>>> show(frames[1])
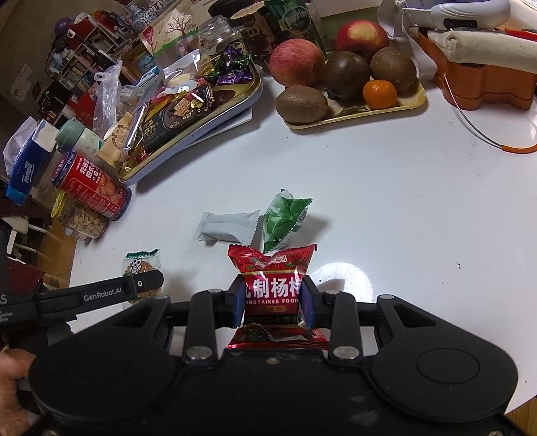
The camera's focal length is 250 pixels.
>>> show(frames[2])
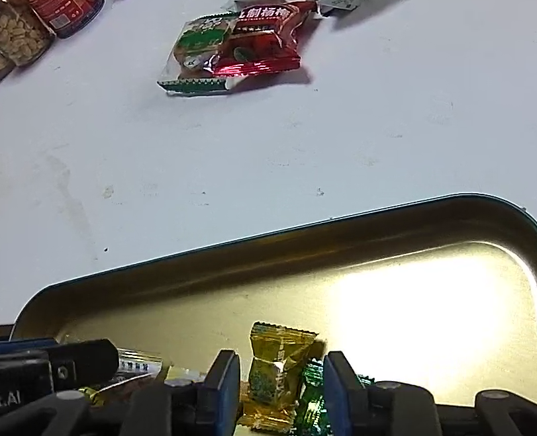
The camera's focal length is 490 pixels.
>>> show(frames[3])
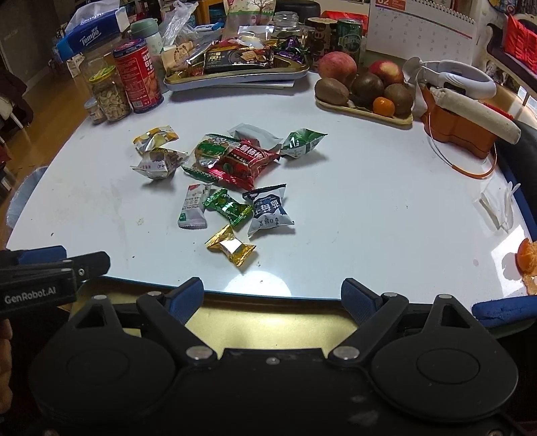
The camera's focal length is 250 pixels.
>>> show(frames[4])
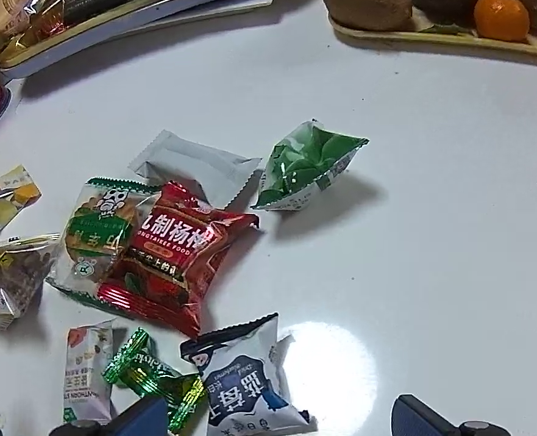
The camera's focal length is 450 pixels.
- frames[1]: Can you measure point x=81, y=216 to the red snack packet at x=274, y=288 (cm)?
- roughly 45.1 cm
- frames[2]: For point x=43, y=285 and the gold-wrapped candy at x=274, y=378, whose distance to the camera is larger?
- point x=43, y=285
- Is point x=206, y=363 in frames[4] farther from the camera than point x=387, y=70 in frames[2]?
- no
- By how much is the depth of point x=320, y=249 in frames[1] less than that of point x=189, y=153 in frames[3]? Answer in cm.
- 13.3 cm
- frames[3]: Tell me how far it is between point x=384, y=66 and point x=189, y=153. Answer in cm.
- roughly 39.8 cm
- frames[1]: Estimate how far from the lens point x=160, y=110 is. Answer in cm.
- roughly 35.6 cm
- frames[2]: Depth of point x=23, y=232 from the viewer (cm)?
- roughly 38.7 cm
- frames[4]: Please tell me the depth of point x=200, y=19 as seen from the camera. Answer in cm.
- roughly 37.8 cm
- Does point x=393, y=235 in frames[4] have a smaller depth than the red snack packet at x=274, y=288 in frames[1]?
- no
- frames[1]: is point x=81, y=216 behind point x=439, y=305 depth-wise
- yes
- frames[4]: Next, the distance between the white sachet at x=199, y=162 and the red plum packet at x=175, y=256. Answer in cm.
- roughly 6.8 cm
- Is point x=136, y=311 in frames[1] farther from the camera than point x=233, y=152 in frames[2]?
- no
